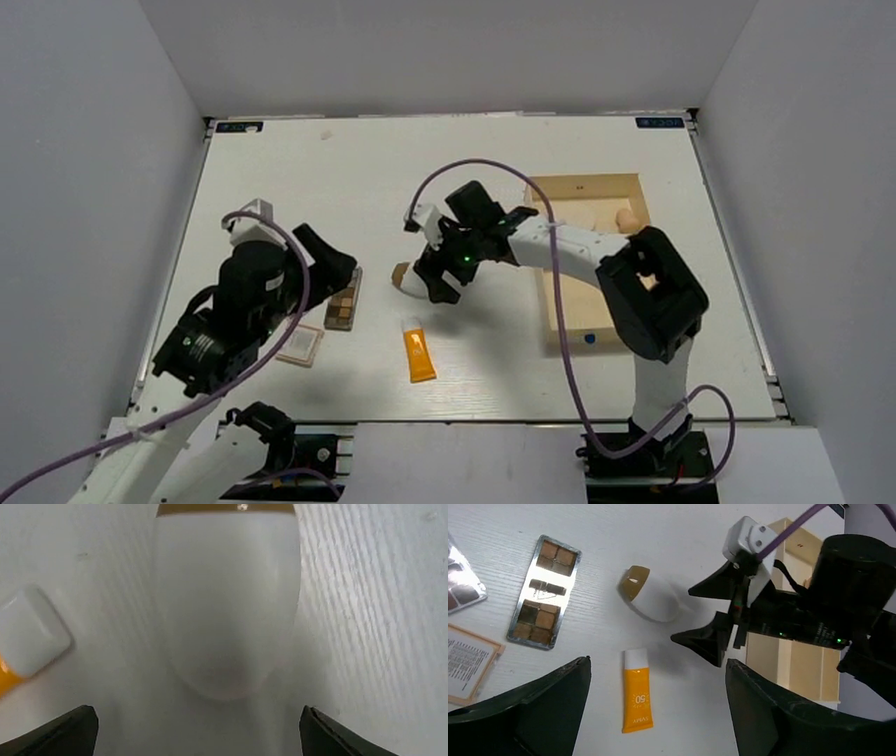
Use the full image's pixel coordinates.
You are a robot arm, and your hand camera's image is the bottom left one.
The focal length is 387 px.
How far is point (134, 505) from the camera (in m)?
0.17
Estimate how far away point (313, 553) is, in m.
0.16
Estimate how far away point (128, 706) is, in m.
0.19
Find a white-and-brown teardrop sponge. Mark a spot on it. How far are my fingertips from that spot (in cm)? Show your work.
Where the fingertips would meet: pixel (197, 716), depth ≈ 14.9 cm
White-and-brown teardrop sponge: pixel (225, 579), depth ≈ 14.8 cm
Forward = object depth - fingertip depth = 14.8 - 14.9 = -0.1 cm
Right of the fingertips ≈ 1.1 cm
Down from the fingertips ≈ -5.3 cm
Straight-line distance = sqrt(forward^2 + right^2 + down^2) = sqrt((-0.1)^2 + 1.1^2 + (-5.3)^2) = 5.4 cm
